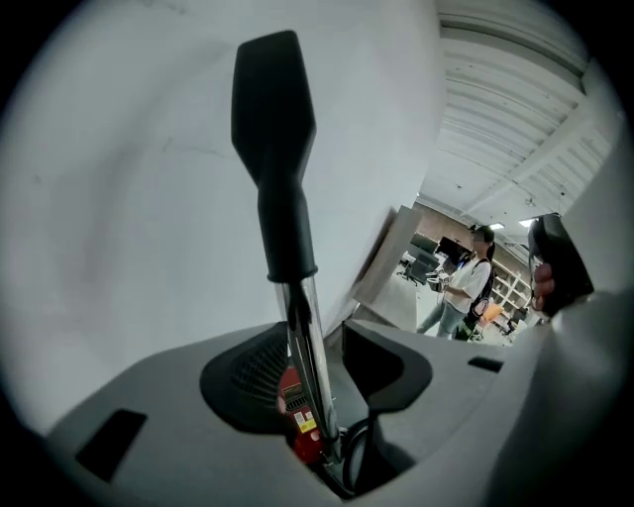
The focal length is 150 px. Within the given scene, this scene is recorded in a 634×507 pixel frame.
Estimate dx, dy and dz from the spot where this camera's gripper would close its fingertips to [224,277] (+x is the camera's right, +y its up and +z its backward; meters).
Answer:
(-0.168, 0.008, -0.124)

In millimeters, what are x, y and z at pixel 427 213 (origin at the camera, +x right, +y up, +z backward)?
(4270, 1483, -4907)

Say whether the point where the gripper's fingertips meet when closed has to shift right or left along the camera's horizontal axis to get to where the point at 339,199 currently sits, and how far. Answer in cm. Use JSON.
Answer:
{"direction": "right", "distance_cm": 5.2}

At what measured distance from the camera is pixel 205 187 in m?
0.151

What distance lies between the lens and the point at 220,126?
0.125 m

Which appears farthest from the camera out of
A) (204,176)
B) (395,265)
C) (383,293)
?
(383,293)

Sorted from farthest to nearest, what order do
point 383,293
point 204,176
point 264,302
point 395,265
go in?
point 383,293 → point 395,265 → point 264,302 → point 204,176

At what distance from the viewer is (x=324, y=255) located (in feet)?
1.541

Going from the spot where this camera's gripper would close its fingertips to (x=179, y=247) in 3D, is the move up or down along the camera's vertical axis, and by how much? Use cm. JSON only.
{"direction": "up", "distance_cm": 6.0}

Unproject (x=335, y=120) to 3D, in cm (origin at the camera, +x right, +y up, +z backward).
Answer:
(3.6, 25.5, -23.4)

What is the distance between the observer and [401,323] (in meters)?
0.832

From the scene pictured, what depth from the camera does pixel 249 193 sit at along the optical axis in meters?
0.200

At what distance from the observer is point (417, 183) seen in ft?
3.812

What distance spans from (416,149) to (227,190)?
1.032 m

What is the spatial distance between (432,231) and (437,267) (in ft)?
9.773

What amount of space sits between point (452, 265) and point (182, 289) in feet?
19.928

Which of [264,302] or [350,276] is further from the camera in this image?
[350,276]

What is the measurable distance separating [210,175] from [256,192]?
0.071 meters

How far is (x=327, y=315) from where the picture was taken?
87.1 centimetres

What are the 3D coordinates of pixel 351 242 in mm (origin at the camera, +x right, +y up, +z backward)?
(137, 38, -582)

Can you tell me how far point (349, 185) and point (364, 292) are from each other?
73.7 cm

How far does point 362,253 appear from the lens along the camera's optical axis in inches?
30.58

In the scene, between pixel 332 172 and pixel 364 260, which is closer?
pixel 332 172

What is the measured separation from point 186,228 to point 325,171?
267 millimetres

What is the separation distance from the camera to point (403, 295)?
4.024ft

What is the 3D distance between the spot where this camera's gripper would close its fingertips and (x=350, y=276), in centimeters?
73.1

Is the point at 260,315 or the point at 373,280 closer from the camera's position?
the point at 260,315
